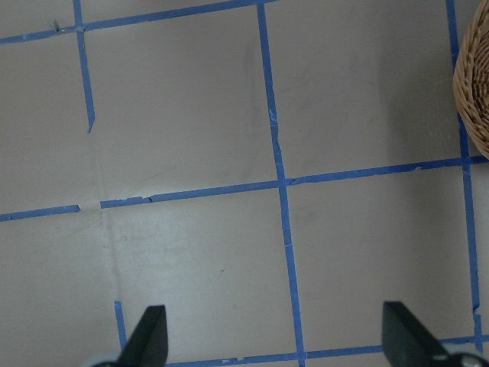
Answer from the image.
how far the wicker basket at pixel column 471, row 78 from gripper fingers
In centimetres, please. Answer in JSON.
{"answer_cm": 36.3}
